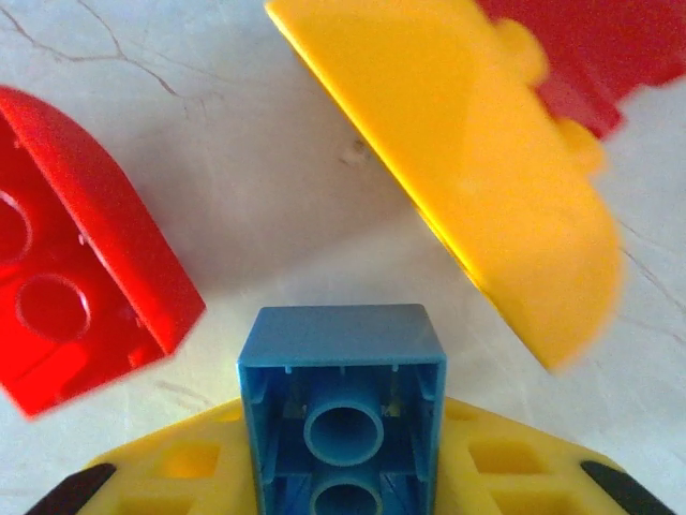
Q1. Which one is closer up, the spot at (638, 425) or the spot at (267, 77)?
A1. spot at (267, 77)

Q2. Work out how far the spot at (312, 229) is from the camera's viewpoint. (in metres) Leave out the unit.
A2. 0.088

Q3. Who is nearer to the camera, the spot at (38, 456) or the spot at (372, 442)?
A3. spot at (372, 442)

